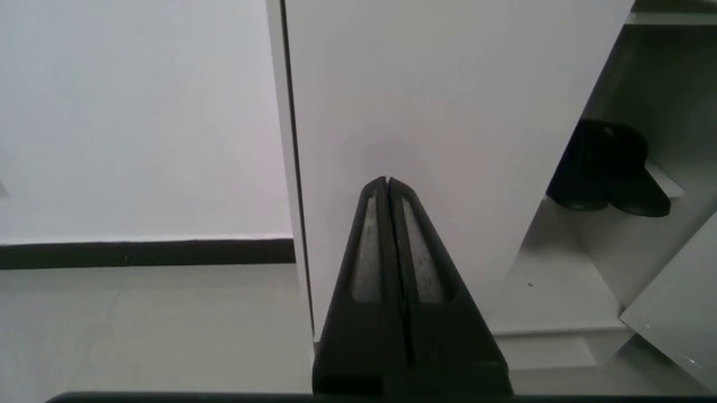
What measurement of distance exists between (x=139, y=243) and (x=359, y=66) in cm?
60.4

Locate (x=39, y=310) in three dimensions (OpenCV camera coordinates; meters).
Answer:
(-0.543, 0.179, 0.625)

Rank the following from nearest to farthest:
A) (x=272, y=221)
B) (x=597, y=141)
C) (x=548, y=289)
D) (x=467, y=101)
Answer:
(x=467, y=101) → (x=597, y=141) → (x=548, y=289) → (x=272, y=221)

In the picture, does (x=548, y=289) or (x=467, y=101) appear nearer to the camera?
(x=467, y=101)

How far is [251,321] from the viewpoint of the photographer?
618mm

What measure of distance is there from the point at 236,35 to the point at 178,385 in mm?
491

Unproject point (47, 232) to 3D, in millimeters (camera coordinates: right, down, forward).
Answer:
(-541, 46, 639)

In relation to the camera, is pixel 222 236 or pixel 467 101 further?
pixel 222 236

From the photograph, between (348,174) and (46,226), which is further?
(46,226)

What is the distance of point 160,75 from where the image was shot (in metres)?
0.474

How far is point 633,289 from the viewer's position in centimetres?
48.8

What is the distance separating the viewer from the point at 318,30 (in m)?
0.209

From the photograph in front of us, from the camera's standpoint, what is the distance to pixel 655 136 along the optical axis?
1.488ft

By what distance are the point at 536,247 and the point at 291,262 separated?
43.2 cm

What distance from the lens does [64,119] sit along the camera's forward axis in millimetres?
507

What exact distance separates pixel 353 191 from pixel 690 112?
1.336 feet

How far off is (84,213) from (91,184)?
72mm

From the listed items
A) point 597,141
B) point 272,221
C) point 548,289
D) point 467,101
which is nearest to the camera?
point 467,101

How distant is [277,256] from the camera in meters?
0.690

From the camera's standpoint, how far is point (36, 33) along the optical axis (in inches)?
17.16

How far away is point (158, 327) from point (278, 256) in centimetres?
22.7

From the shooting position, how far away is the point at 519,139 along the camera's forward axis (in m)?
0.277

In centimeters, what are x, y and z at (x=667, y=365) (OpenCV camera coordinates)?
(50.0, 25.6, 58.4)
